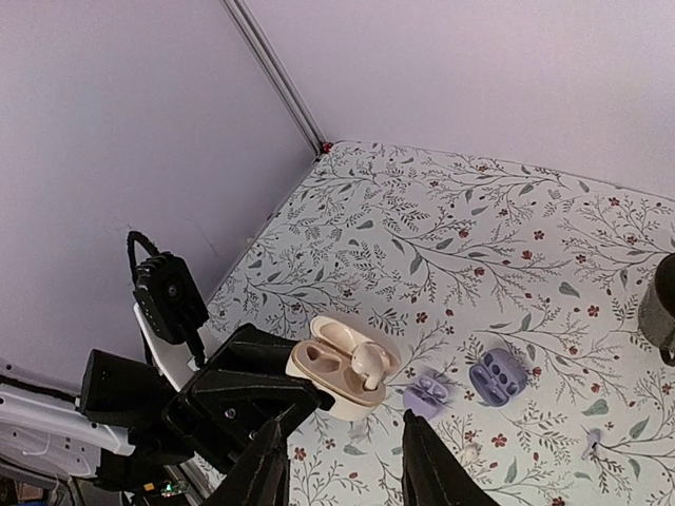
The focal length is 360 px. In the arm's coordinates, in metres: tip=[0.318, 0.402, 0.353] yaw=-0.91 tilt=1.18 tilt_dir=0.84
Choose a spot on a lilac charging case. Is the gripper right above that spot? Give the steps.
Lilac charging case: pixel (498, 376)
Going straight down, the gripper lands at: (464, 476)
Error right in the image ≈ 0.057 m
Error up in the image ≈ 0.105 m
Image right, in the arm's axes = (cos(yaw), sin(yaw)) = (cos(-0.91), sin(-0.91)) = (0.614, -0.790)
Image up, in the arm's axes = (-sin(yaw), cos(yaw)) = (0.790, 0.614)
Move = error right × image right + error up × image up = 0.057 × (0.614, -0.790) + 0.105 × (0.790, 0.614) = (0.118, 0.019) m
Goal = tip + move = (0.318, 0.402) + (0.118, 0.019) = (0.436, 0.421) m
Length of the move = √(0.118² + 0.019²) = 0.120 m
Lined up (within 0.02 m)? 0.120 ≥ 0.02, so no
